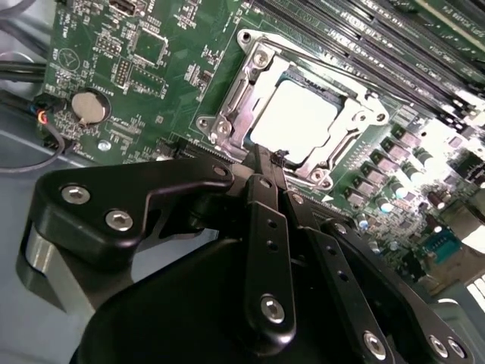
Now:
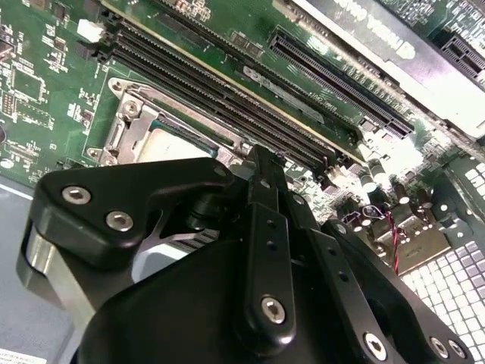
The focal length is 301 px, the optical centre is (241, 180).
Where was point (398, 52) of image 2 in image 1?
out of view
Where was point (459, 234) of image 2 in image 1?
out of view
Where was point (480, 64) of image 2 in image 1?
out of view
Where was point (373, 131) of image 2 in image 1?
out of view
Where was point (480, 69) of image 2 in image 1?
out of view
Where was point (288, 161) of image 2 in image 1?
[411, 112]
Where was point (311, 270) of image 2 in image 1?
on the gripper
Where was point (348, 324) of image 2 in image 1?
on the gripper
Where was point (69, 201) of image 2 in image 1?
on the gripper
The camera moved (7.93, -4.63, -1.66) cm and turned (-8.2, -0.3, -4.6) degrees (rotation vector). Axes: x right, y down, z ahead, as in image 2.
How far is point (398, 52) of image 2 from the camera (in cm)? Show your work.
Same point in image 1: out of view, so can't triangulate
Depth ~ 7.9 cm
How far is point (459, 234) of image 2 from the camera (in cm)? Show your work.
Same point in image 1: out of view, so can't triangulate
Depth ~ 17.6 cm
